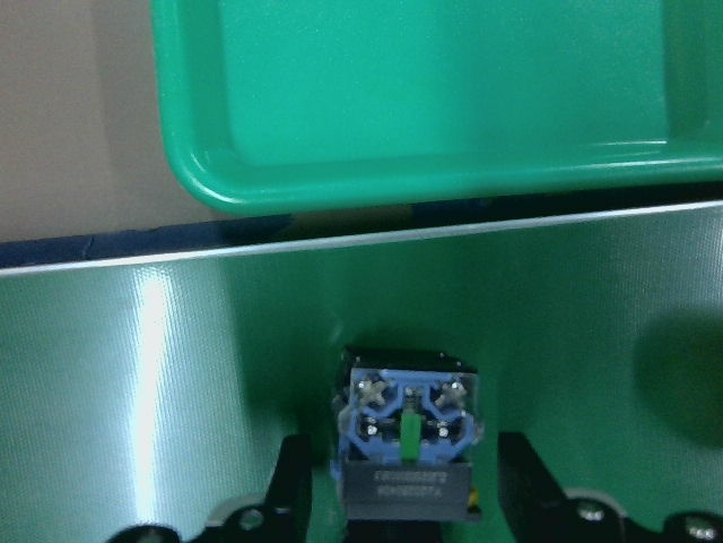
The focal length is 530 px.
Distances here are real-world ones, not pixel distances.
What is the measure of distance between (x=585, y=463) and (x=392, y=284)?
8.4 centimetres

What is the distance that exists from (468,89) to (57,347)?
0.178 m

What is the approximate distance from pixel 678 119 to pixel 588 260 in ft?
0.382

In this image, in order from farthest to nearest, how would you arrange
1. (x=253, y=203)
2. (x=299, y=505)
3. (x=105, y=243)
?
(x=105, y=243)
(x=253, y=203)
(x=299, y=505)

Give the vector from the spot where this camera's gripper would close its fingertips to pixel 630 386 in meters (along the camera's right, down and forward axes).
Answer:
(0.072, -0.022, 0.005)

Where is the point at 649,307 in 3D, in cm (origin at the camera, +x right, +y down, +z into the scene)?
(8.9, 1.1, 16.4)

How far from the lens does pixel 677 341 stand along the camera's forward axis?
0.166 meters

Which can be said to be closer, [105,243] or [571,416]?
[571,416]

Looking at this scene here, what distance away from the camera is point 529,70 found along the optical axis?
0.730 ft

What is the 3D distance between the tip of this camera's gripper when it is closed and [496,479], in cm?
2.9

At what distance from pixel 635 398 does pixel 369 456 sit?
0.088 meters

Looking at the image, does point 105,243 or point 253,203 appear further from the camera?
point 105,243

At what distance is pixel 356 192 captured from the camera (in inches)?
7.63

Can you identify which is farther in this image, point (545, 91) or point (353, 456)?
point (545, 91)

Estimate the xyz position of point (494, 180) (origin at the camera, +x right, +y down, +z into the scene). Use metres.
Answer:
(0.049, -0.035, 0.200)

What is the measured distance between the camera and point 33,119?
206 millimetres

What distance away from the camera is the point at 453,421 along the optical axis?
0.467ft

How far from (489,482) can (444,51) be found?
0.166 metres

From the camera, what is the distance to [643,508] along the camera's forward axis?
16.8cm

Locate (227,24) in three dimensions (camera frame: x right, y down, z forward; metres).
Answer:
(-0.054, -0.098, 0.208)

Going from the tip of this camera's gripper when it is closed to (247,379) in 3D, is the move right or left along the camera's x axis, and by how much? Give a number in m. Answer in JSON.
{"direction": "left", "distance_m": 0.045}

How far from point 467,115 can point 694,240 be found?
0.100m

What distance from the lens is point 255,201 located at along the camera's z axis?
0.624ft

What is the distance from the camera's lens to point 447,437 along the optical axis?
14.1 centimetres

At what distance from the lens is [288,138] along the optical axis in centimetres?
21.3

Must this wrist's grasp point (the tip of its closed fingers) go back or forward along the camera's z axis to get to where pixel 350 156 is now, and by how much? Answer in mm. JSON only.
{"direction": "forward", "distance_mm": 57}

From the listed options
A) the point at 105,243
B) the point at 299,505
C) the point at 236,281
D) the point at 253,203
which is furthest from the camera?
the point at 105,243
